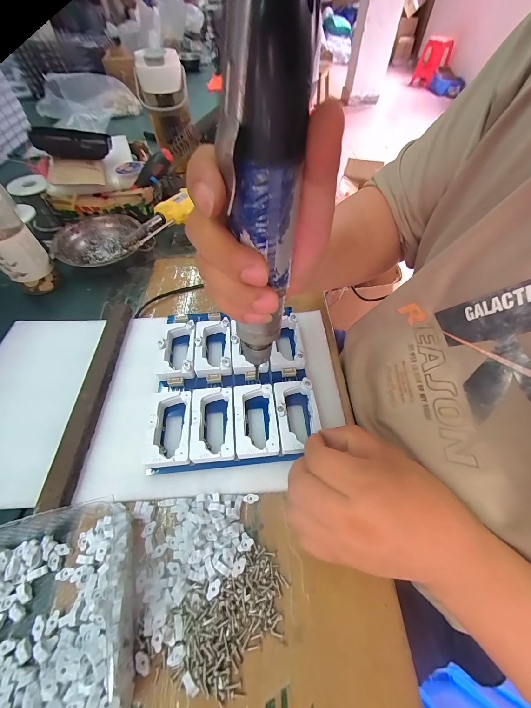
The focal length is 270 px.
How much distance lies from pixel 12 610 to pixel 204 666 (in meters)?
0.146

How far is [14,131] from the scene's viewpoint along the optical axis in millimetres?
652

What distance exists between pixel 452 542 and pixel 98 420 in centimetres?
31.0

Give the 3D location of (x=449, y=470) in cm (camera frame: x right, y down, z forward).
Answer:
(14.3, 9.0, 20.7)

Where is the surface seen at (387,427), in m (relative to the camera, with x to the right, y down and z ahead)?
(0.113, 0.068, 0.248)

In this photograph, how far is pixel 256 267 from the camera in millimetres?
147

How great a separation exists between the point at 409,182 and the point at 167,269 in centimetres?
33.9

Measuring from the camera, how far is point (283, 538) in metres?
0.227

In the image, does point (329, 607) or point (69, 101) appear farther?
point (69, 101)

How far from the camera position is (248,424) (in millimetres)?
269

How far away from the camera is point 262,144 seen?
11.7cm

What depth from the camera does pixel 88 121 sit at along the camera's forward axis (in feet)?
2.254

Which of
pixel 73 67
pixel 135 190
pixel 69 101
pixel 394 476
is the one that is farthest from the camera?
pixel 73 67

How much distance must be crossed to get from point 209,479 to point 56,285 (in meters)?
0.371

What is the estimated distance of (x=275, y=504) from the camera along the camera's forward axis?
240 mm

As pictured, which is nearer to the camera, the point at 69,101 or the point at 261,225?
the point at 261,225

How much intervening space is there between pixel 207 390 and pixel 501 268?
25.8cm

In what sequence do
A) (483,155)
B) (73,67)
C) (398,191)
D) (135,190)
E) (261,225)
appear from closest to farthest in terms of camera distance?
(261,225) < (483,155) < (398,191) < (135,190) < (73,67)

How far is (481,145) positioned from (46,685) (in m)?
0.472

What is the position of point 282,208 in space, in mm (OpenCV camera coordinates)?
(9, -74, 136)

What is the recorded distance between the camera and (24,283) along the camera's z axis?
0.367 metres

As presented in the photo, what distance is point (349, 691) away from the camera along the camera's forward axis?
178 mm

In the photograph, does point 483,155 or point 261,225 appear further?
point 483,155
